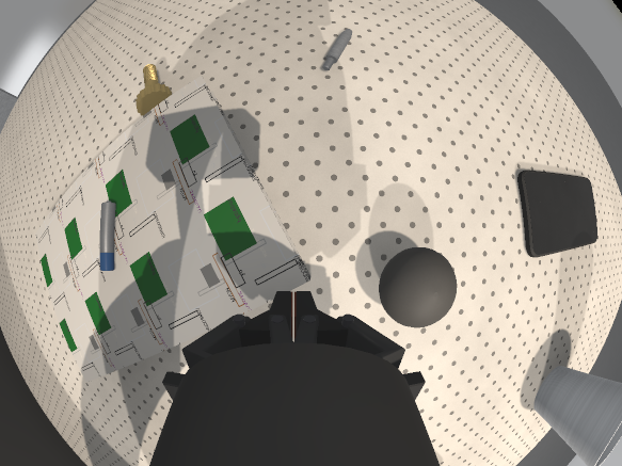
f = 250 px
From the lens, point (45, 253) is about 12.6 centimeters away.
From the camera's viewpoint, the closer of the plug at (337, 49) and the ball at (417, 287) is the ball.
From the look of it, the bolt at (150, 92) is 12.5 centimeters from the camera.
The distance from the camera to the book at (164, 238) comes out to 12.4 centimeters.
The distance between the lens and the battery at (107, 236) is 11.7 centimeters.
The Euclidean distance from the book at (164, 238) to the phone at (556, 212) measures 29.3 centimeters.
